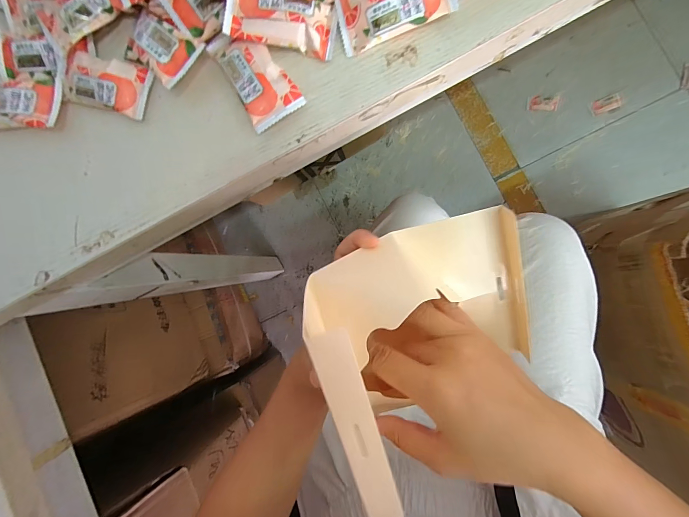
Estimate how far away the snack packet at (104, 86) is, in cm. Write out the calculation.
Opposite edges: (66, 74), (149, 95)
Physical size ≈ 6.4 cm
Size in pixels = sqrt((149 - 66)^2 + (95 - 74)^2) = 86 px
Focal length ≈ 330 px
Distance = focal length * physical size / size in pixels = 330 * 6.4 / 86 = 24.6 cm
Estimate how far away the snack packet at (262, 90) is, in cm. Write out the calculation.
Opposite edges: (219, 34), (274, 124)
Physical size ≈ 7.5 cm
Size in pixels = sqrt((274 - 219)^2 + (124 - 34)^2) = 105 px
Distance = focal length * physical size / size in pixels = 330 * 7.5 / 105 = 23.6 cm
